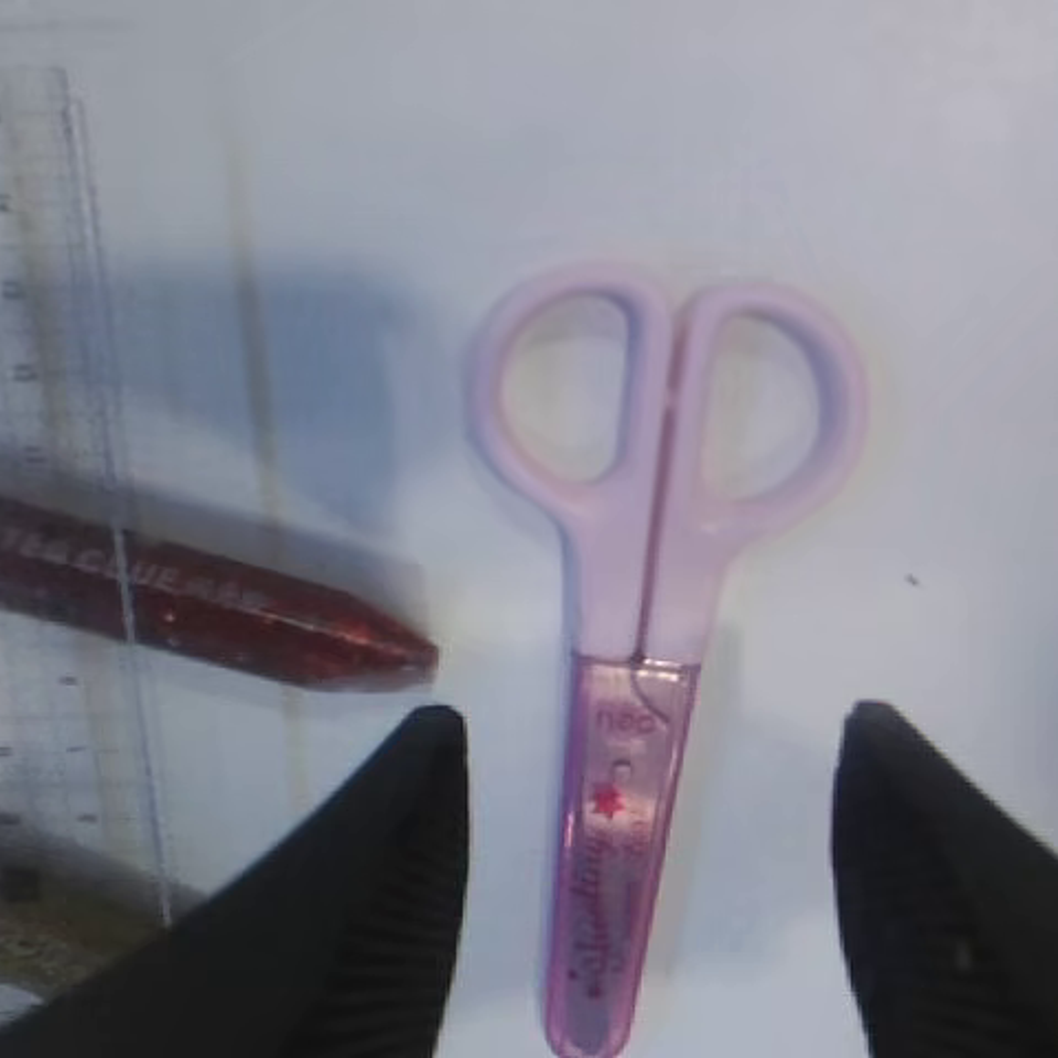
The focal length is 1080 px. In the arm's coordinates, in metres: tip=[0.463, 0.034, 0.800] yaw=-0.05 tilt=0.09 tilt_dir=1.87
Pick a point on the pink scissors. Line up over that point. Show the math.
Pink scissors: at (653, 538)
Going straight down, the gripper lands at: (655, 654)
Error right in the image ~ 0.000 m
Error up in the image ~ 0.016 m
Image right, in the arm's axes = (cos(yaw), sin(yaw)) = (cos(-0.05), sin(-0.05)) = (0.999, -0.050)
Image up, in the arm's axes = (-sin(yaw), cos(yaw)) = (0.050, 0.999)
Move = error right * image right + error up * image up = 0.000 * (0.999, -0.050) + 0.016 * (0.050, 0.999) = (0.001, 0.016) m
Goal = tip + move = (0.463, 0.034) + (0.001, 0.016) = (0.464, 0.050) m
Length of the move = sqrt(0.001**2 + 0.016**2) = 0.016 m
Lined up to begin with (within 0.02 m)? 0.016 < 0.02, so yes
